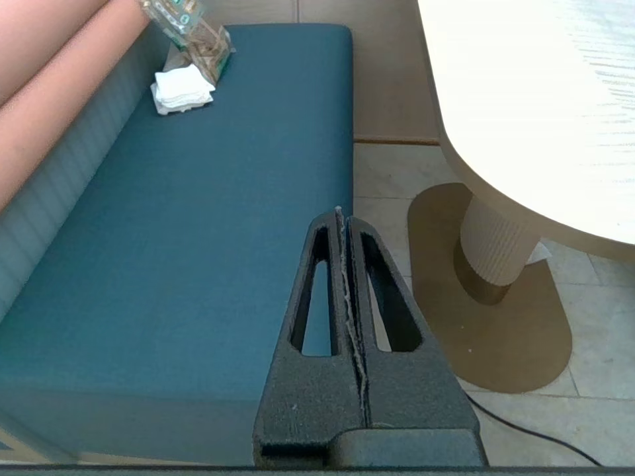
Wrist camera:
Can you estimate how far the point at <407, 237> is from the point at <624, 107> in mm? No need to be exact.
914 millimeters.
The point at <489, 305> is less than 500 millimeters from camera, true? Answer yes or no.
No.
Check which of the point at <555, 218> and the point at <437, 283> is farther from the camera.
The point at <437, 283>.
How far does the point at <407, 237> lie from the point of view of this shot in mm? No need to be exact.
1375 millimeters.
